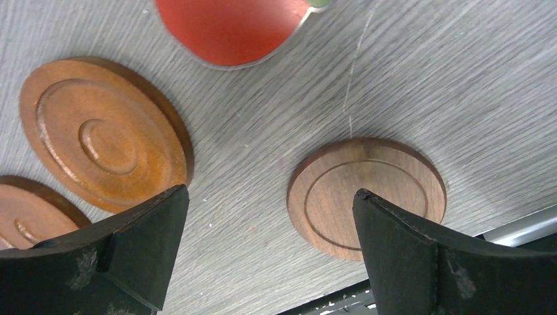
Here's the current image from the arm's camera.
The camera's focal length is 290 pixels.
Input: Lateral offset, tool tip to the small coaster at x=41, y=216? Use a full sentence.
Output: Centering the tool tip on the small coaster at x=41, y=216 calls for a sideways translation of 18.7 cm to the left.
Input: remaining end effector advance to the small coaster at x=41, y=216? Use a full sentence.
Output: Projected onto the approach axis, the distance from the fingertips to the small coaster at x=41, y=216 comes to 3.0 cm.
